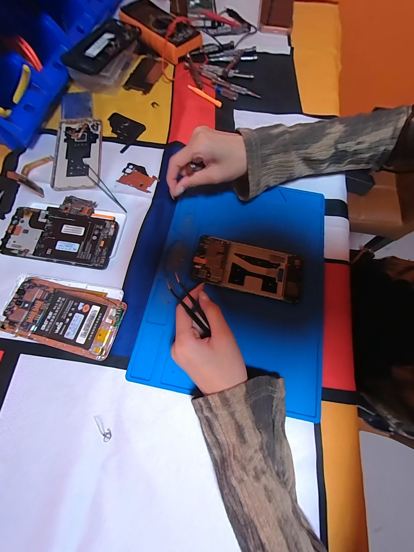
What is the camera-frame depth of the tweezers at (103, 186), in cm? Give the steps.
Edges: (80, 163), (126, 210)
True span parallel to the image plane ≈ 10.5 cm
Apparent span = √((126 - 80)² + (210 - 163)²) = 66 px
Focal length ≈ 200 px
Depth = focal length · true span / apparent span = 200 · 10.5 / 66 = 31.8 cm
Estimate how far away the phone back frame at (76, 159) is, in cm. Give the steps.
Edges: (76, 119), (76, 190)
True span parallel to the image plane ≈ 12.0 cm
Apparent span = 190 - 119 = 71 px
Depth = focal length · true span / apparent span = 200 · 12.0 / 71 = 33.8 cm
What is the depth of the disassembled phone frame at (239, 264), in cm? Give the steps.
Edges: (193, 256), (301, 280)
True span parallel to the image plane ≈ 15.5 cm
Apparent span = √((301 - 193)² + (280 - 256)²) = 111 px
Depth = focal length · true span / apparent span = 200 · 15.5 / 111 = 27.9 cm
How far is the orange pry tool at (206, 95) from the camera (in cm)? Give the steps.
Edges: (187, 85), (221, 106)
True span parallel to the image plane ≈ 7.8 cm
Apparent span = √((221 - 187)² + (106 - 85)²) = 40 px
Depth = focal length · true span / apparent span = 200 · 7.8 / 40 = 39.0 cm
